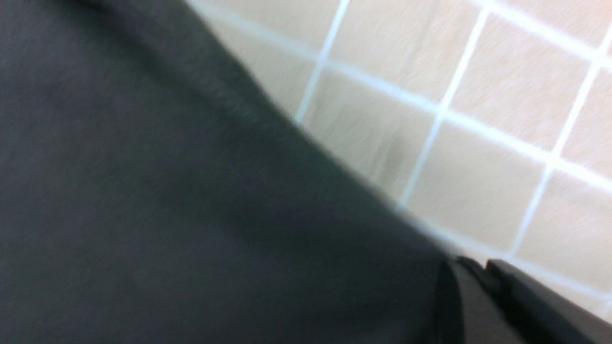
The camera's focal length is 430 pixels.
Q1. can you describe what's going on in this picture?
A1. a big piece of dark fabric fills the lower left of the view, with its edge running diagonally across. behind it is a beige tiled surface with pale grout lines. the image is blurry, and something black pokes in at the bottom right.

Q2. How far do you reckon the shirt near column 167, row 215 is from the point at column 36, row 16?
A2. 7.2 cm

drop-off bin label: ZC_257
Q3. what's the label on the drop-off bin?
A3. ZC_257

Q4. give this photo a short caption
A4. blurry close-up of dark cloth against beige tiles

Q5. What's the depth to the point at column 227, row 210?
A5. 14.4 cm

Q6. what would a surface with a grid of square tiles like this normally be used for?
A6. covering a floor or wall

